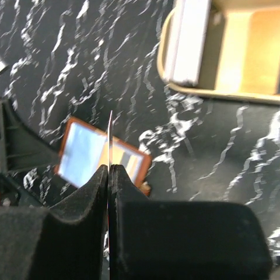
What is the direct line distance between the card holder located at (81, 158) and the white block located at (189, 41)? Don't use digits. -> Twenty-three centimetres
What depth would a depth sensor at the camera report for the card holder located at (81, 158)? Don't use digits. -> Thirty-six centimetres
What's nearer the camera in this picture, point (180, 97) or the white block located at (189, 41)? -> The white block located at (189, 41)
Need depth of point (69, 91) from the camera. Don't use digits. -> Thirty-eight centimetres
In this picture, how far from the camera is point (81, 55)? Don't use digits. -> Thirty-seven centimetres
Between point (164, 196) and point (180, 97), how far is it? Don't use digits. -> Thirteen centimetres
